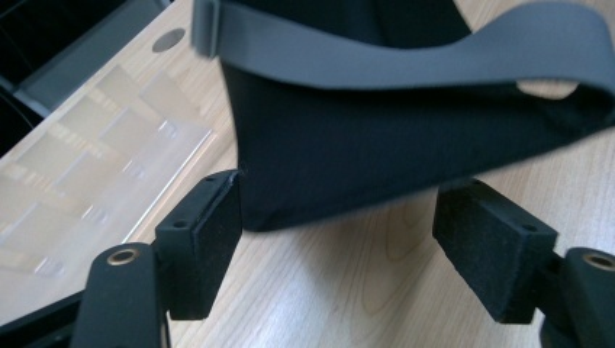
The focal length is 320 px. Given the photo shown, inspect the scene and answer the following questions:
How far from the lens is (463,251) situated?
0.294ft

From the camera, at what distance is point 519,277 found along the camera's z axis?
69mm

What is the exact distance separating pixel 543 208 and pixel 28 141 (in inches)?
20.22

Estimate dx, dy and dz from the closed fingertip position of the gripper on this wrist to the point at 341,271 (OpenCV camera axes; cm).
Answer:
(0.9, 4.7, 6.1)

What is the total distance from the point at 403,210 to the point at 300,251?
2.57 inches

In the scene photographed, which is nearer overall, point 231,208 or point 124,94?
point 231,208

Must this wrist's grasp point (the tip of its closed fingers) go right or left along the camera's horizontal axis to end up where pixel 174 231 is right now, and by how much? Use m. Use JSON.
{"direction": "left", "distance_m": 0.038}

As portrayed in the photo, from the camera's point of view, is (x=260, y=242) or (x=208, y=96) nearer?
(x=260, y=242)

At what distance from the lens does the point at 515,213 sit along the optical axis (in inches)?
2.92

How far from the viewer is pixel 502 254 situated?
0.238ft

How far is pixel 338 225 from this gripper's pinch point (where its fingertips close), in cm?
8.1

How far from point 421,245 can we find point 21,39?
72.81 inches

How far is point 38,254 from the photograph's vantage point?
0.186 meters

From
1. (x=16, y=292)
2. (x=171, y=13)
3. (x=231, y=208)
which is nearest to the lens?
(x=231, y=208)

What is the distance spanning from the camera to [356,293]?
0.546 feet

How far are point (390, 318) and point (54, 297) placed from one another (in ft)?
0.682

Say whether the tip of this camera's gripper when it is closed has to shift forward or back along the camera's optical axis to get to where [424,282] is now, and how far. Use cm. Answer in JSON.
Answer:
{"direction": "forward", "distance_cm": 4.6}

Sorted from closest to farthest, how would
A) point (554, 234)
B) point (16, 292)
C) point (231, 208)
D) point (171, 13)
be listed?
point (554, 234) < point (231, 208) < point (16, 292) < point (171, 13)

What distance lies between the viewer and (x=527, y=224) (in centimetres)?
7.0

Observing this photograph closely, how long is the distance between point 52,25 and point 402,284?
188.0cm

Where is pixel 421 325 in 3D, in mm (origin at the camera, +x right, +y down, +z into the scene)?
(54, 72, 149)

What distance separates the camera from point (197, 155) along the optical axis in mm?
262

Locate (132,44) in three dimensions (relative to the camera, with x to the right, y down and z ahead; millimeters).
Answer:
(-247, -184, 440)

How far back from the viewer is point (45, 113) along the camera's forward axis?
1.381 meters

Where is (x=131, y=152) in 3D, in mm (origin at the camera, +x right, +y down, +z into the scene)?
(-122, -15, 217)

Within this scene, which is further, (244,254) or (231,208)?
(244,254)

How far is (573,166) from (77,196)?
0.949 feet
